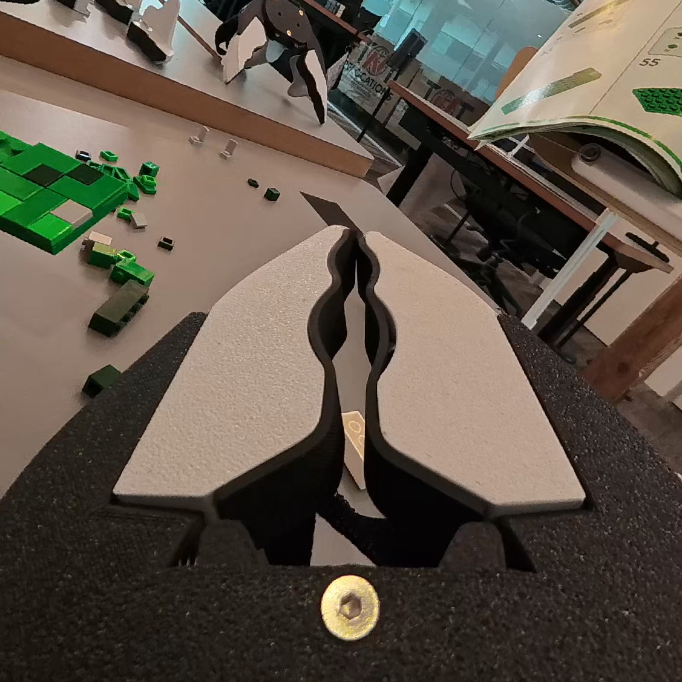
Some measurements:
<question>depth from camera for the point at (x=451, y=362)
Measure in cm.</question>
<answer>8.5 cm</answer>
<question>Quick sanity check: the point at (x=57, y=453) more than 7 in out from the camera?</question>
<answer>No</answer>
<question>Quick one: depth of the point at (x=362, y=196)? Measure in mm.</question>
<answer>569 mm</answer>
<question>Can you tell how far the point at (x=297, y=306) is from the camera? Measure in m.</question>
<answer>0.098 m</answer>
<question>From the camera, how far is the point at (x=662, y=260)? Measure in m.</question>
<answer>1.911 m</answer>
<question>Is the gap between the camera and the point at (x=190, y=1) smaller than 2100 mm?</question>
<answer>Yes</answer>
